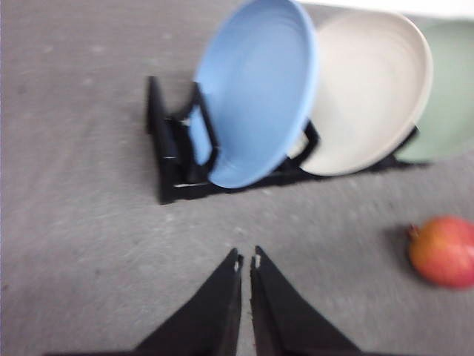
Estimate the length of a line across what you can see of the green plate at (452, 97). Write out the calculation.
Physical span ≈ 19.2 cm
Edge pixels: (434, 24), (434, 158)
Span in pixels = 158 − 24 = 134 px
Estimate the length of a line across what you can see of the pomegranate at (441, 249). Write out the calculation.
Physical span ≈ 7.7 cm
Edge pixels: (441, 216), (441, 286)
Span in pixels = 286 − 216 = 70 px
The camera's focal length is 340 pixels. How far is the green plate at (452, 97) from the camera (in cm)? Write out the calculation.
Depth = focal length × physical span ÷ span in pixels = 340 × 19.2 ÷ 134 = 48.7 cm
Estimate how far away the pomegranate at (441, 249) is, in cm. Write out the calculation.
Depth = focal length × physical span ÷ span in pixels = 340 × 7.7 ÷ 70 = 37.4 cm
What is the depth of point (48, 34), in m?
0.50
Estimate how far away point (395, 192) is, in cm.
47.6
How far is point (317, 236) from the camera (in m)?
0.40
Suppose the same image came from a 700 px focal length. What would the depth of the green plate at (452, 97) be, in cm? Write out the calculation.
Depth = focal length × physical span ÷ span in pixels = 700 × 19.2 ÷ 134 = 100.3 cm
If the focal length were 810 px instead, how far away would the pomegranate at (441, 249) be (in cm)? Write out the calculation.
Depth = focal length × physical span ÷ span in pixels = 810 × 7.7 ÷ 70 = 89.1 cm
